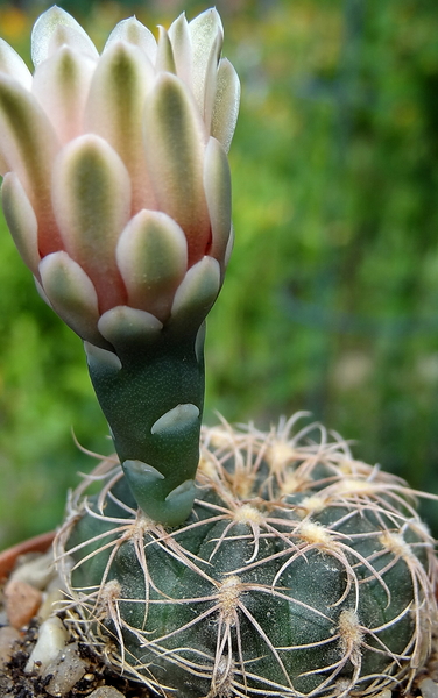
checking depth order, the pink-tinged petal seen at x=177, y=159 or the small pebble seen at x=48, y=643 nearer the camera?
Answer: The pink-tinged petal
What is the depth value of the point at x=318, y=577? A rough figure will do. Say it as you would aloud.
Answer: Thirteen centimetres
Range to the point at x=145, y=597? A rough figure will do. Say it as you would aloud.
Answer: Thirteen centimetres
Tell me the distance from the viewpoint to the point at x=120, y=265. A rough figure will do. Say it as you would aloud.
Answer: Eleven centimetres
